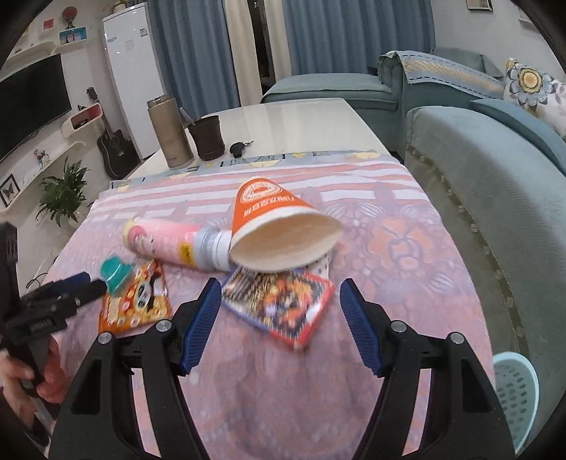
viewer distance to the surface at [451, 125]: 50 centimeters
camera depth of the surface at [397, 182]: 29 centimeters
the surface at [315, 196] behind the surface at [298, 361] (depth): 14 centimeters
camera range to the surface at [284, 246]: 18 centimeters
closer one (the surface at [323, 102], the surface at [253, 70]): the surface at [323, 102]
